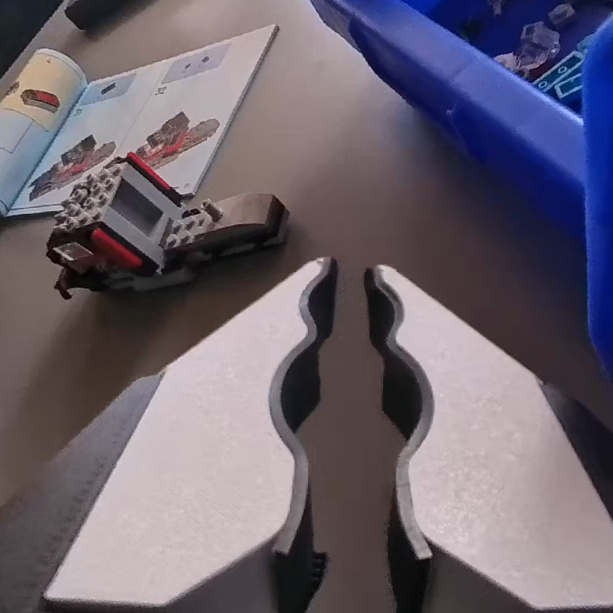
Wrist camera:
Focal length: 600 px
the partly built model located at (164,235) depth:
10.8 inches
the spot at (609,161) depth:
3.1 inches
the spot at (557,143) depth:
5.2 inches
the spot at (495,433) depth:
3.3 inches
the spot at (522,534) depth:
2.7 inches
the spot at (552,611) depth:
2.4 inches
